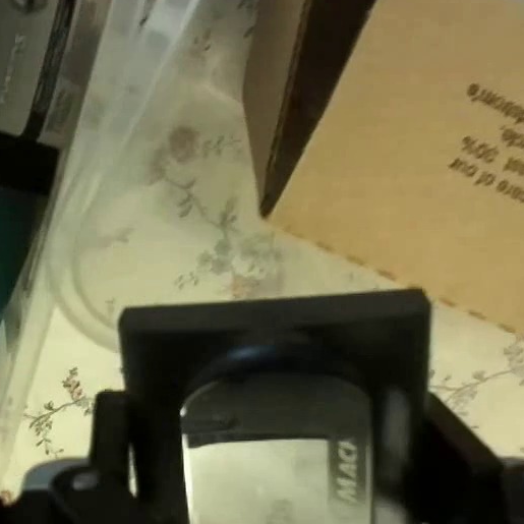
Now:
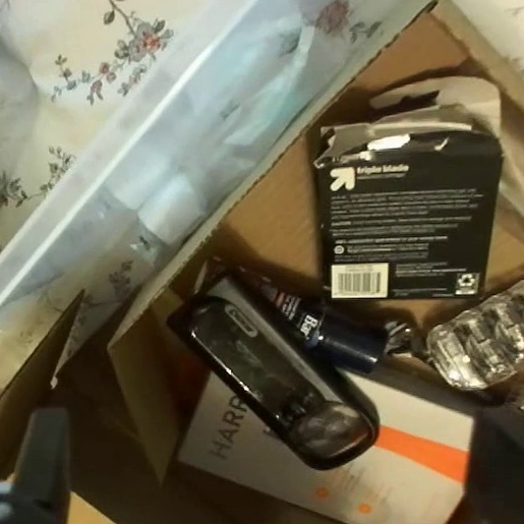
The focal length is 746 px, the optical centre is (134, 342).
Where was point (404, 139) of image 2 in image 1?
out of view
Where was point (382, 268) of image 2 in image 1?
out of view
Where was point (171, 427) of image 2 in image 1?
hidden
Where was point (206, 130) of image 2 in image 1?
out of view
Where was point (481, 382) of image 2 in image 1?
out of view
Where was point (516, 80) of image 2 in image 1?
out of view
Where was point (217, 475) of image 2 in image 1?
hidden
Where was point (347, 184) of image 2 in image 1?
out of view
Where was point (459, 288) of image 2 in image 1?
out of view
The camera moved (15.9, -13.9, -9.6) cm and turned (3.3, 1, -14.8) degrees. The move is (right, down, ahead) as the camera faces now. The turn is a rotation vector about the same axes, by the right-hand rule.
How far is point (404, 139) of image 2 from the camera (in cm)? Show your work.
Match in image 1: out of view, so can't triangulate
Depth by eye ≈ 40.3 cm
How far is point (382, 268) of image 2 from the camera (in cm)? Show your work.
Match in image 1: out of view, so can't triangulate
Depth by eye ≈ 45.1 cm
